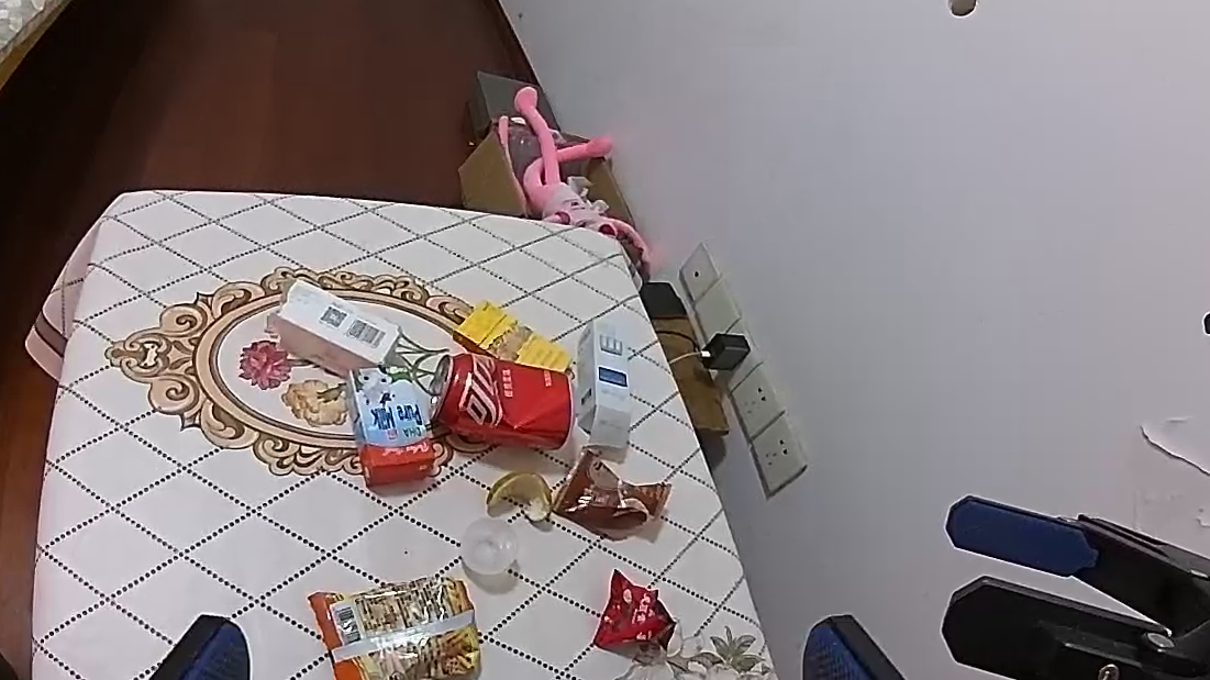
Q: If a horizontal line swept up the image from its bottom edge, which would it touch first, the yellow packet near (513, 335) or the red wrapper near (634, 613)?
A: the red wrapper
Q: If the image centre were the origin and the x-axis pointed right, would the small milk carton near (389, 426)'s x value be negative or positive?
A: negative
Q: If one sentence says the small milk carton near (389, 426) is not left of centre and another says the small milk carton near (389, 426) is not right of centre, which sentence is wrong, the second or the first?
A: the first
